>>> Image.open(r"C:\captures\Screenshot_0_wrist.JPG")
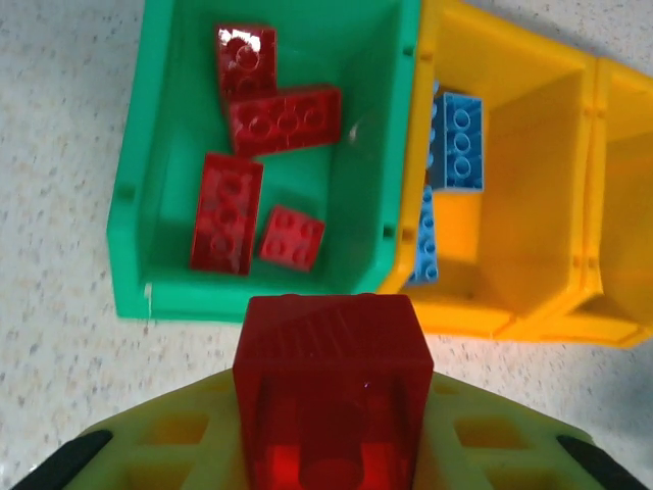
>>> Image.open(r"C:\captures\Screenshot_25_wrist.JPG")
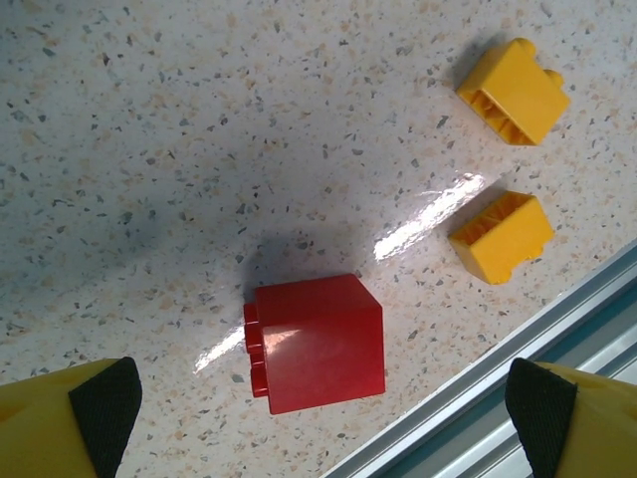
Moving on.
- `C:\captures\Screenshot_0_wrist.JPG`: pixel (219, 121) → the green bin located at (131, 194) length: 10.0 centimetres
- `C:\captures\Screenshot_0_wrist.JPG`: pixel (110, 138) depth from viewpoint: 21.8 centimetres
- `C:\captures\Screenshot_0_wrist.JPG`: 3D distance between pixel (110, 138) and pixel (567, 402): 38.8 centimetres
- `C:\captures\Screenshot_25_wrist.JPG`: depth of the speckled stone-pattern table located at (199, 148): 12.7 centimetres
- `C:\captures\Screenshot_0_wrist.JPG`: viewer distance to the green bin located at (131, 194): 15.1 centimetres
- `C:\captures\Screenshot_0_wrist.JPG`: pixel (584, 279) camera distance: 22.4 centimetres
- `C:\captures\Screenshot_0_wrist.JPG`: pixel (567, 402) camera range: 32.7 centimetres
